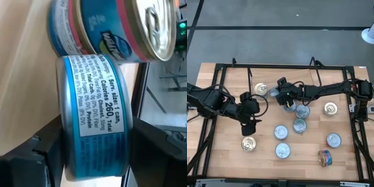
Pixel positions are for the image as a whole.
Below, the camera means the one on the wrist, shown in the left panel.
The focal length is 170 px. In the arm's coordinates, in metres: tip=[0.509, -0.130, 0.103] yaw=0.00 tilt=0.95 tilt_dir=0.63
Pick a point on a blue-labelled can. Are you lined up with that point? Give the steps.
Blue-labelled can: at (95, 119)
Going straight down, the gripper lands at: (39, 120)
Error right in the image ≈ -0.021 m (as if seen from straight overhead; perspective puts the point's pixel right of the landing spot)
Error up in the image ≈ 0.002 m
Image right, in the arm's axes = (cos(yaw), sin(yaw)) = (cos(0.00), sin(0.00)) = (1.000, 0.000)
Image up, in the arm's axes = (-sin(yaw), cos(yaw)) = (0.000, 1.000)
Move = error right × image right + error up × image up = -0.021 × (1.000, 0.000) + 0.002 × (0.000, 1.000) = (-0.021, 0.002) m
Target = tip + move = (0.509, -0.130) + (-0.021, 0.002) = (0.488, -0.128) m
Length of the move = √((-0.021)² + 0.002²) = 0.021 m
Lined up (within 0.02 m)? 0.021 ≥ 0.02, so no
